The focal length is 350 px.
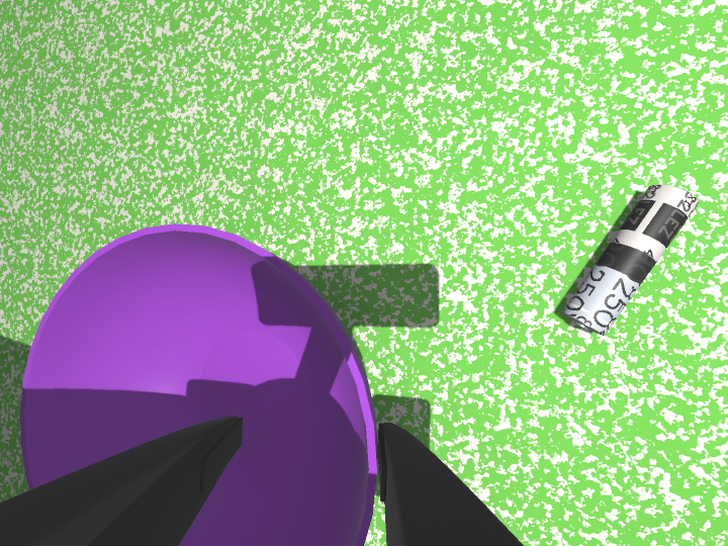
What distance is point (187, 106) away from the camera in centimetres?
22.6

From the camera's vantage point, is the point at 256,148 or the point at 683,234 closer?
the point at 683,234

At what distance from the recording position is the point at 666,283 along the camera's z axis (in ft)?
0.505

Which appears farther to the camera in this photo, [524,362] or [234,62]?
[234,62]

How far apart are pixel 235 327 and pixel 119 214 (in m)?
0.120

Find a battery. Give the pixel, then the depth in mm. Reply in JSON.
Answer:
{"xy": [630, 257], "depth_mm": 142}

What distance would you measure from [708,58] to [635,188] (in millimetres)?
62

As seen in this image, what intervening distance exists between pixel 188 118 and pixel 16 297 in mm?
195

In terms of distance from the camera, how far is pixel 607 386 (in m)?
0.159

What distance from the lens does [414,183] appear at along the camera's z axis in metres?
0.185

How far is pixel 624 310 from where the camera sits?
15.8cm

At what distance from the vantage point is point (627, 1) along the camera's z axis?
0.160 metres

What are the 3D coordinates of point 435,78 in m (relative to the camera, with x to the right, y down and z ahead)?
(0.038, -0.102, 0.183)

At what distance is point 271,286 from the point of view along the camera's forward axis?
182 millimetres

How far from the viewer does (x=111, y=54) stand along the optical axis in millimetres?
244

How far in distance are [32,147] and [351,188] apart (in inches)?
10.13

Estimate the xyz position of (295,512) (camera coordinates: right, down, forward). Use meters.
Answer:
(-0.035, 0.122, 0.178)

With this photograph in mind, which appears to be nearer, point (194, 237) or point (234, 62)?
point (194, 237)

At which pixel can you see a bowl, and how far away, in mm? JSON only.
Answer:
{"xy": [203, 358], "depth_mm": 213}
